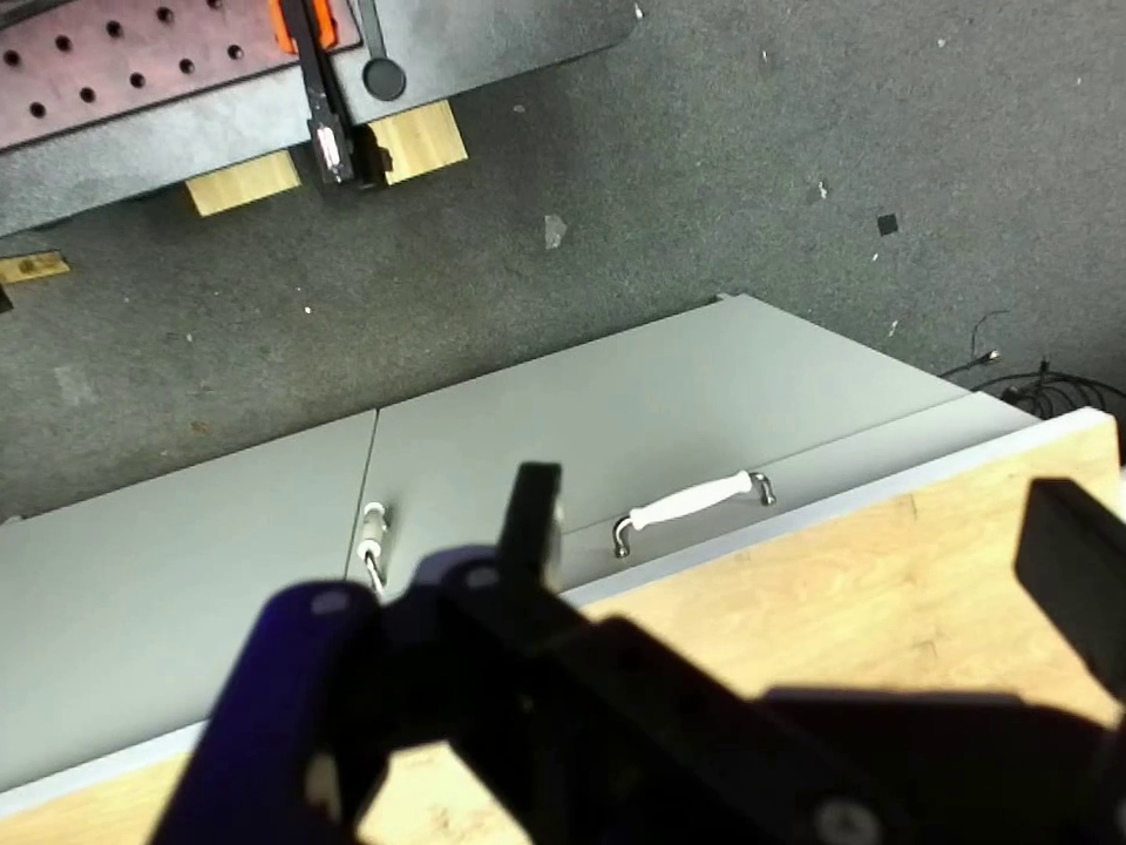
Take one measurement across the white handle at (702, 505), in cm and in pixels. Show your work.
Real size: about 14.5 cm
Edge pixels: (612, 538), (770, 481)
Apparent size = sqrt((770 - 612)^2 + (538 - 481)^2) = 168 px
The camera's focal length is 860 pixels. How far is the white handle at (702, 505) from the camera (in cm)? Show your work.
Depth = focal length * real size / apparent size = 860 * 14.5 / 168 = 74.2 cm
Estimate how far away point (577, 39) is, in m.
0.534
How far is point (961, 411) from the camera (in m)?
0.790
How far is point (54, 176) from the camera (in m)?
0.509
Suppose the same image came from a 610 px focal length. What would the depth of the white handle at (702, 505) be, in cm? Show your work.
Depth = focal length * real size / apparent size = 610 * 14.5 / 168 = 52.6 cm
